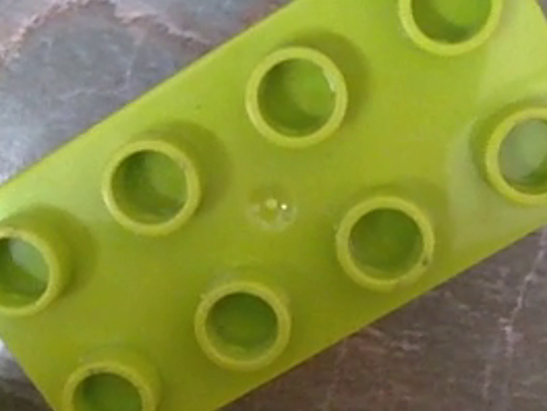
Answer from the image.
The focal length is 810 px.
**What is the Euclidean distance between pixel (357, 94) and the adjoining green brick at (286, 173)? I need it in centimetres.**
1.0 centimeters

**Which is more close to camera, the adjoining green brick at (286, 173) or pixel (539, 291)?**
The adjoining green brick at (286, 173)

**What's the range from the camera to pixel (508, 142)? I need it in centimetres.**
7.6 centimeters

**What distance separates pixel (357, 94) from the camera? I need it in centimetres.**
7.6 centimeters

